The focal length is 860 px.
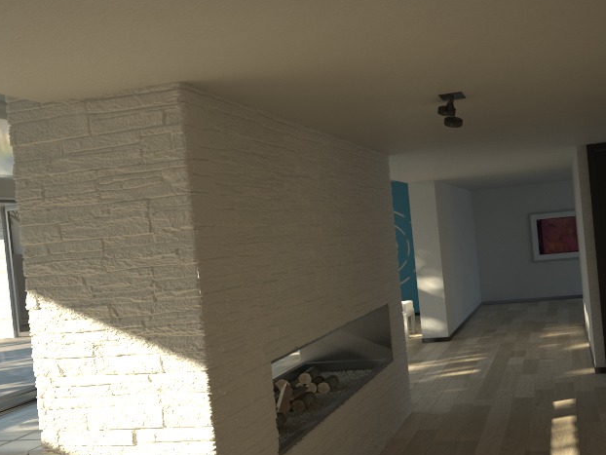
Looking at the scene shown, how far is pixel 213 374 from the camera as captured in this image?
3.00 meters

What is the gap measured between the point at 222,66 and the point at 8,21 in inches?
33.9

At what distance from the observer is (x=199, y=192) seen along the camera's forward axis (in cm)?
307

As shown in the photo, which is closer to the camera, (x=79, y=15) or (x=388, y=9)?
(x=79, y=15)

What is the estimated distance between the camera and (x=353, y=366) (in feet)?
20.0

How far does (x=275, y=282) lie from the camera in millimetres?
3723

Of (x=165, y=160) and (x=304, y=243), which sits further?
(x=304, y=243)

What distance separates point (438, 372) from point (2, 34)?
663 cm

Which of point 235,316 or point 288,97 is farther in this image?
point 288,97

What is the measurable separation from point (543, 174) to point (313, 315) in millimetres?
8166

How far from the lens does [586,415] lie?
5850 mm

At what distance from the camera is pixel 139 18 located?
216 cm

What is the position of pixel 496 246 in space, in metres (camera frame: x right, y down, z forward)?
(3.28, 0.33, 14.66)

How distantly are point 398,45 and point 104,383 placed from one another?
1554 millimetres

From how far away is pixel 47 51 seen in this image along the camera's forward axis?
7.83 ft

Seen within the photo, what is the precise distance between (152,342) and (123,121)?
0.78 meters

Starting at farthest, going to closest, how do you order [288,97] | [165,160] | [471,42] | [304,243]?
[304,243], [288,97], [165,160], [471,42]

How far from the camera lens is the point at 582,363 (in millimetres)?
7913

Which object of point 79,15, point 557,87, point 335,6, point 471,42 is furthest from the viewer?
point 557,87

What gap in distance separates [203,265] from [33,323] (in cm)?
69

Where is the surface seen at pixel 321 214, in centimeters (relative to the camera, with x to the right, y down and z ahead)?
(9, -7, 455)

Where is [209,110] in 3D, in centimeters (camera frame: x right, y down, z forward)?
(-35, -43, 324)

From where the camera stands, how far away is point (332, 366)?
6143 millimetres
